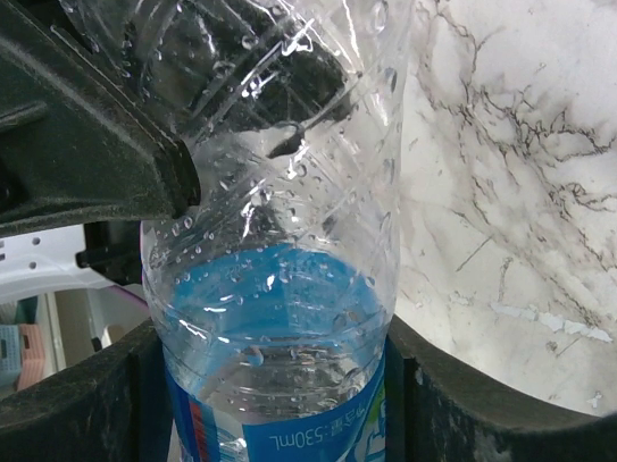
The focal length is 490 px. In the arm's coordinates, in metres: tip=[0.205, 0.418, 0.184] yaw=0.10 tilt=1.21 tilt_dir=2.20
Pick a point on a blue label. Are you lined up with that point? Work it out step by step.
Blue label: at (315, 453)
Where the gripper would land if lowered vertically: (547, 298)
Gap right in the picture ≈ 0.046 m (measured in the arm's xy plane; from this camera angle, the point appears left of the landing spot)
Gap up in the picture ≈ -0.026 m
Picture right, in the arm's axes = (cos(yaw), sin(yaw)) = (cos(0.10), sin(0.10)) = (0.995, 0.100)
Picture up, in the arm's axes = (-sin(yaw), cos(yaw)) = (-0.100, 0.995)
Move = gap right * picture right + gap up * picture up = 0.046 * (0.995, 0.100) + (-0.026) * (-0.100, 0.995) = (0.048, -0.021) m
Goal = tip + move = (0.205, 0.418) + (0.048, -0.021) = (0.253, 0.397) m
Distance to move = sqrt(0.048^2 + (-0.021)^2) = 0.052 m
Lined up (within 0.02 m)? 0.052 >= 0.02, so no
